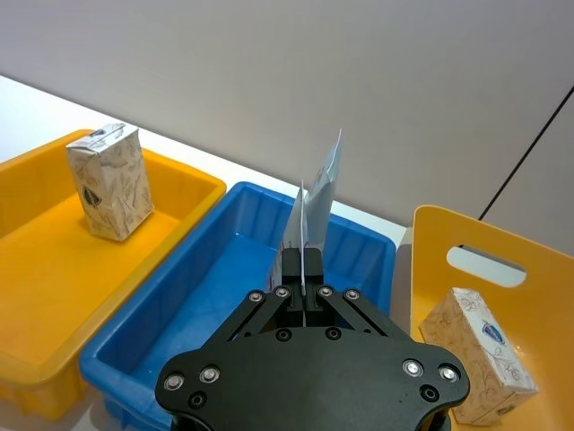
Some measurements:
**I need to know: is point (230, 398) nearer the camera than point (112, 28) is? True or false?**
True

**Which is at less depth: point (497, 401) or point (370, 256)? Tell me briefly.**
Point (497, 401), by the look of it.

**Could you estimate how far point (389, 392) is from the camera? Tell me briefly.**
9.6 cm.

